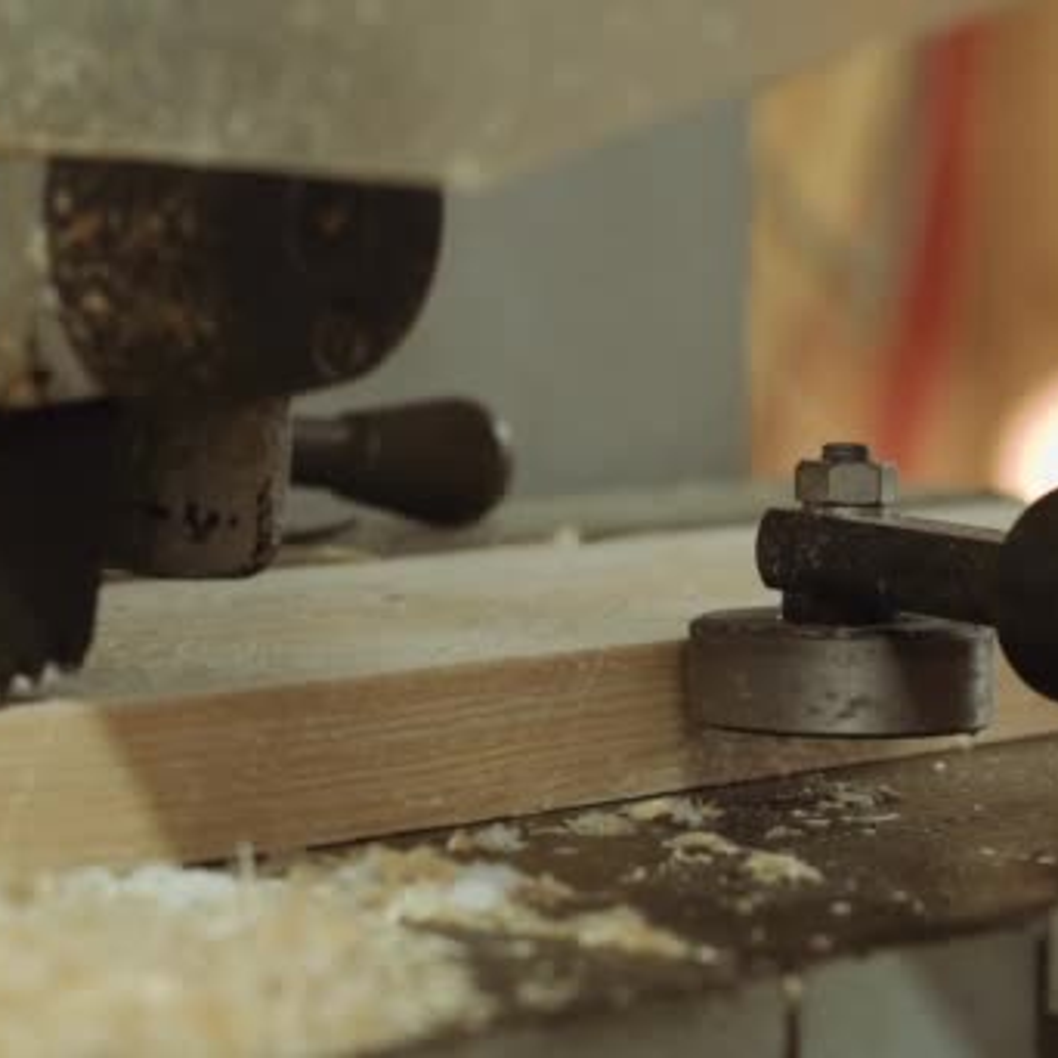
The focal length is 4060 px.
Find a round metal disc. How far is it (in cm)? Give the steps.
Position in the image: (839, 675)
Opposite edges: (685, 669), (991, 682)
Size in pixels = √((991 - 685)² + (682 - 669)²) = 306 px
Physical size ≈ 5.7 cm
Distance from the camera = focal length × physical size / size in pixels = 4060 × 5.7 / 306 = 75.6 cm
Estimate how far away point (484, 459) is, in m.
0.963
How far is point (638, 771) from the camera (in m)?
0.775
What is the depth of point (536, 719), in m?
0.762
